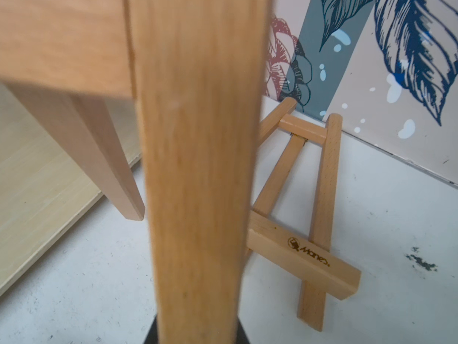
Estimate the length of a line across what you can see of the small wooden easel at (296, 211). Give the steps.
Real size ≈ 27.9 cm
Endpoints: (283, 101), (310, 326)
Size in pixels = sqrt((310 - 283)^2 + (326 - 101)^2) = 227 px
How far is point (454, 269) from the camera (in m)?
0.264
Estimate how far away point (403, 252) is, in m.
0.274
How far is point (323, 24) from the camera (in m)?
0.375
